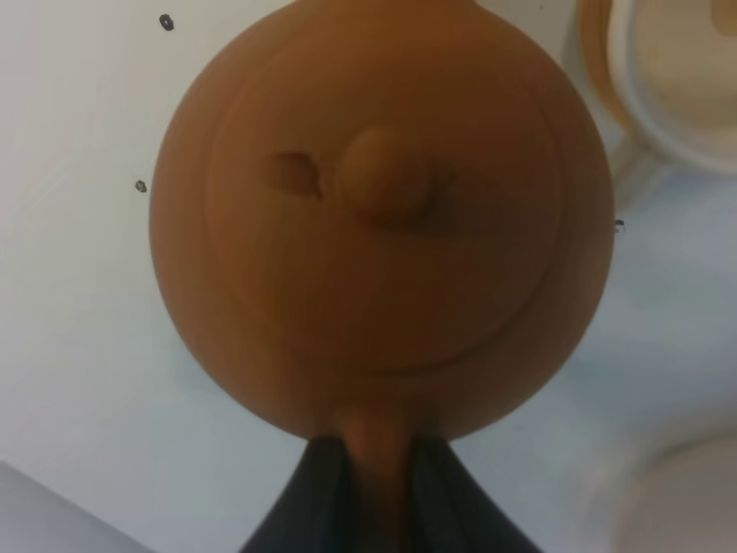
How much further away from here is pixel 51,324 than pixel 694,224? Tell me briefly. The camera's distance to pixel 51,324 is greater than its distance to pixel 694,224 by 3.9 in.
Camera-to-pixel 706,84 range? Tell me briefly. Along the camera's viewing axis, pixel 706,84 is 6.2 in out.
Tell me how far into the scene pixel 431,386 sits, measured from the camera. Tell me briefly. Pixel 431,386 appears at a camera distance of 4.0 in.
